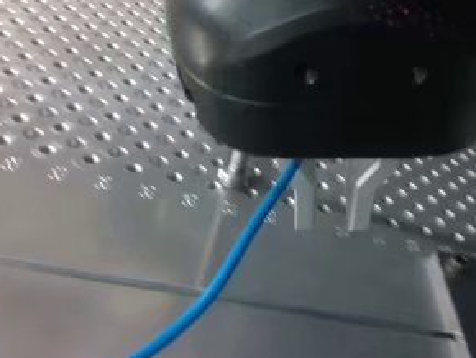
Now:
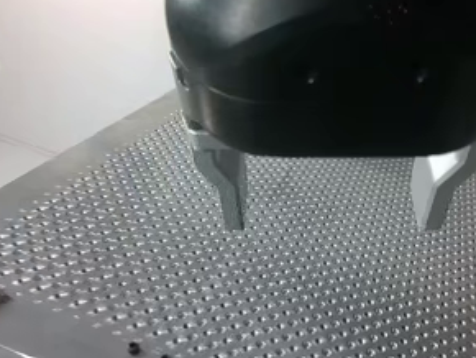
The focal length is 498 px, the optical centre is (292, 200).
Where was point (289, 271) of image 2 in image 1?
out of view
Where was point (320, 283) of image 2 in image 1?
out of view
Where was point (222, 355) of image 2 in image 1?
out of view
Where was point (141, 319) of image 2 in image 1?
out of view
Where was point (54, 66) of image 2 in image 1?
out of view
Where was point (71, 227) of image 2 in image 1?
out of view
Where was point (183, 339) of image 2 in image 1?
out of view
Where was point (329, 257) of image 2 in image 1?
out of view
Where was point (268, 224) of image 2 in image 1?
out of view
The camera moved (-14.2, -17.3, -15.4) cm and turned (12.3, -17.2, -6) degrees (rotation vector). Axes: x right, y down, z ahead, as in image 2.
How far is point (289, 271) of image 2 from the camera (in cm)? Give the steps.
In image 1: out of view, so can't triangulate
Estimated depth: about 55.9 cm
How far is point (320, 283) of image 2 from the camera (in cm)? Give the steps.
In image 1: out of view, so can't triangulate
Estimated depth: about 55.4 cm
